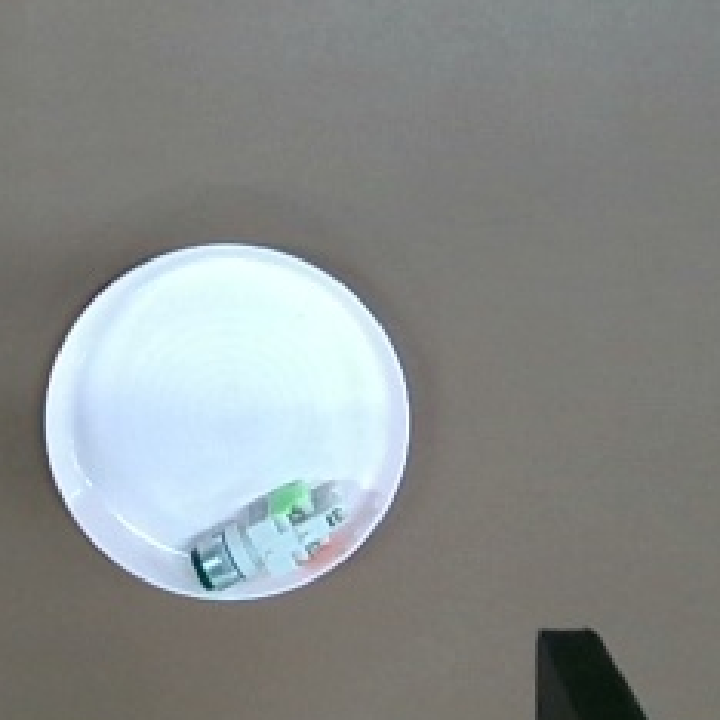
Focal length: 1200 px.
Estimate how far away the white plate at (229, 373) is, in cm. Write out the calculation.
Real size ≈ 18.3 cm
Edges: (47, 421), (407, 421)
Size in the image = 407 - 47 = 360 px
Depth = focal length * real size / size in the image = 1200 * 18.3 / 360 = 61.0 cm
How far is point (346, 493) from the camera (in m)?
0.613
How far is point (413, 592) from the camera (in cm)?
62.8
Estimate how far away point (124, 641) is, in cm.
63.2
